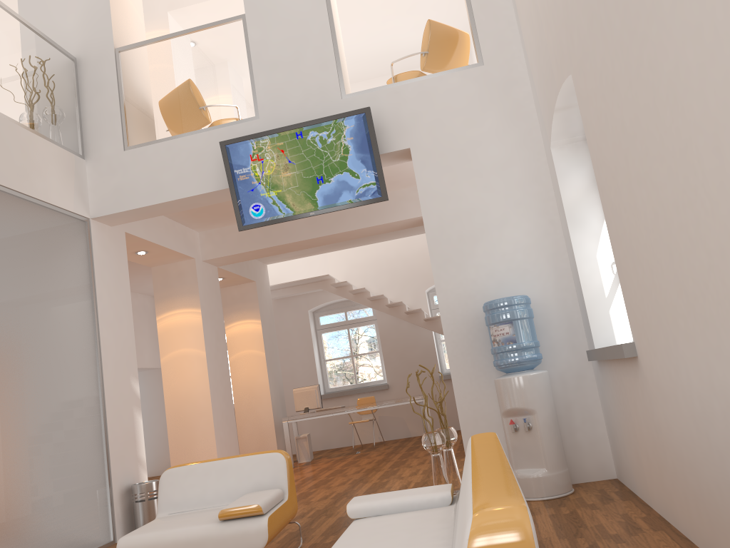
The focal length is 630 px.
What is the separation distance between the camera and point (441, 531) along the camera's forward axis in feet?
8.36

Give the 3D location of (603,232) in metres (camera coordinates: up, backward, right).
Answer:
(0.32, -4.88, 1.84)

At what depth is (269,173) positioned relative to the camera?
18.5 ft

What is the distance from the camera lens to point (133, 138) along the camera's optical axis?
617 centimetres

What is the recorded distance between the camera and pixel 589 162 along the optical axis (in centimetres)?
499

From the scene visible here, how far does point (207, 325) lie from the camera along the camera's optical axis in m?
8.29

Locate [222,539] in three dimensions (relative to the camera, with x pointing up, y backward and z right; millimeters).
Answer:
(-1518, -3622, -819)

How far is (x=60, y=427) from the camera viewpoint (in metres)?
5.18

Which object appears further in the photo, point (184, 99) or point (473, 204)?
point (184, 99)

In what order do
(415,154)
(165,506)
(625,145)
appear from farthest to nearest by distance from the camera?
(415,154), (165,506), (625,145)

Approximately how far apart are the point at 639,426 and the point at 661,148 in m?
1.97

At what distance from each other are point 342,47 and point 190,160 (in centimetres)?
178

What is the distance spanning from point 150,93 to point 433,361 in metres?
7.20

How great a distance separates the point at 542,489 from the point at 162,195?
4.19 meters

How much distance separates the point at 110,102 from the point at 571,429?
17.2ft

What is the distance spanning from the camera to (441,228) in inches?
214

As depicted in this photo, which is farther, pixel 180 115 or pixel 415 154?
pixel 180 115

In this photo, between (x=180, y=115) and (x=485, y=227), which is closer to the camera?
(x=485, y=227)

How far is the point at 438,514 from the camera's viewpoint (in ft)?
9.53

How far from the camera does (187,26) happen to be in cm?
933

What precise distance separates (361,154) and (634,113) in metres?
3.06

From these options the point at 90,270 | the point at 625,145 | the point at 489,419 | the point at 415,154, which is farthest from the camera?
the point at 90,270

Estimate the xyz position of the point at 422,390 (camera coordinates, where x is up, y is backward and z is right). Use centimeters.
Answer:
(-99, -538, 49)
